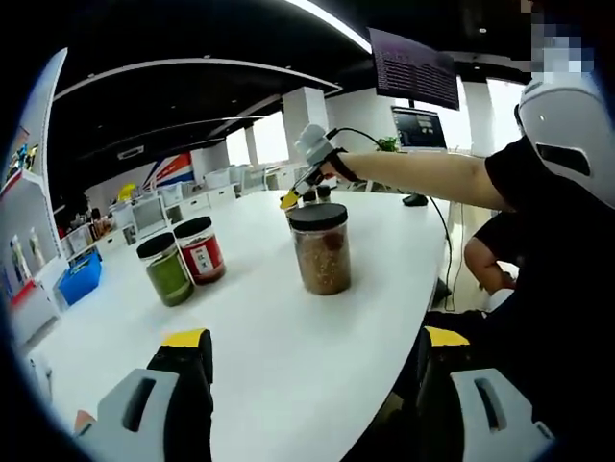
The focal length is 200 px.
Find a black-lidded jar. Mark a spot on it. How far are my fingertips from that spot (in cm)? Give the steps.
Where the fingertips would meet: at (310, 312), depth: about 12.4 cm
Black-lidded jar: at (317, 225), depth: about 26.1 cm
Forward = object depth - fingertip depth = 26.1 - 12.4 = 13.7 cm
Right of the fingertips: about 0.6 cm
Down from the fingertips: about -6.2 cm
Total distance = sqrt(forward^2 + right^2 + down^2) = sqrt(13.7^2 + 0.6^2 + (-6.2)^2) = 15.0 cm
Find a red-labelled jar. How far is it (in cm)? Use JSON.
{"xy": [195, 236], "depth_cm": 32.9}
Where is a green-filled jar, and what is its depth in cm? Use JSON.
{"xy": [159, 252], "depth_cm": 27.0}
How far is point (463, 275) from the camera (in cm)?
129.1
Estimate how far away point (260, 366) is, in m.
0.194
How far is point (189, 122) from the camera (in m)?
3.878
